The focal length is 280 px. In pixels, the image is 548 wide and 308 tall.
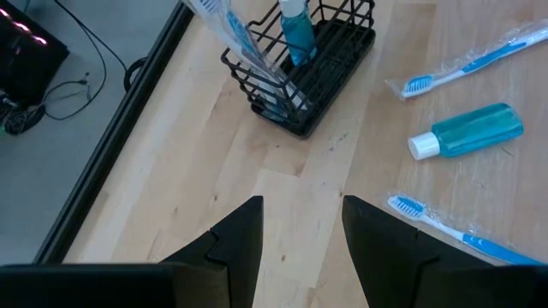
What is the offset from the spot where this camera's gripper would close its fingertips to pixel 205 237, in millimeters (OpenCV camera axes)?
(-28, 2, -38)

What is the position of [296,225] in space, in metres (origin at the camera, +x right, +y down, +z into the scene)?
(0.021, 0.069, 0.277)

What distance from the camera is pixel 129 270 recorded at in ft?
0.117

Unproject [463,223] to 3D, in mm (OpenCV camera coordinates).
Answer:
(162, 58, 238)

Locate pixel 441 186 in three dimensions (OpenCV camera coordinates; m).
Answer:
(0.152, 0.028, 0.254)

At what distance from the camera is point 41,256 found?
32.9cm

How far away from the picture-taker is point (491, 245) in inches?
8.77

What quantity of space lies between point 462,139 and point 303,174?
0.494 ft

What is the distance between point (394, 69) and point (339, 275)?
0.745ft

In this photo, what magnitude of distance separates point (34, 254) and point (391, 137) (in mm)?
1880

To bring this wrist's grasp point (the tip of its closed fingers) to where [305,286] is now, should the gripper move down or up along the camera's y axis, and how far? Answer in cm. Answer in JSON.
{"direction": "down", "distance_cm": 10.0}

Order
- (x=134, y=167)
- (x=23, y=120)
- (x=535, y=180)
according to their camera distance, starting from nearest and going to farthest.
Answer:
(x=535, y=180)
(x=134, y=167)
(x=23, y=120)

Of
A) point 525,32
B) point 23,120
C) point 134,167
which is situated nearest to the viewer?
point 525,32

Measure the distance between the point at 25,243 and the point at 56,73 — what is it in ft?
3.939

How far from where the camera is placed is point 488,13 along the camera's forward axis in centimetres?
30.4

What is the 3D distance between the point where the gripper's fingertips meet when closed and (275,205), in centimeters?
18.4

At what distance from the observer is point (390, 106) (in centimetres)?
29.6

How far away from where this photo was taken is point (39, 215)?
5.014 feet

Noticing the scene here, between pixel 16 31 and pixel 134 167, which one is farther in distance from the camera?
pixel 16 31

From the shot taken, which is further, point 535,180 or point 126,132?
point 126,132

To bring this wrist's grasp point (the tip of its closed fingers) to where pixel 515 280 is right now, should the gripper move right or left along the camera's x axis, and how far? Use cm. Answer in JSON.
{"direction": "right", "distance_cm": 2.3}

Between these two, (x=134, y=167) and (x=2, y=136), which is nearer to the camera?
(x=134, y=167)

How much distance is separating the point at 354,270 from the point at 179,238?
0.614ft

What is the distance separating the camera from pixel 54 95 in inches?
74.27

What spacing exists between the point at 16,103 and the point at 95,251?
2299mm

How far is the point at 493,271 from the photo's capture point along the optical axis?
4.1 cm

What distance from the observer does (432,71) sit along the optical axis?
29.7cm
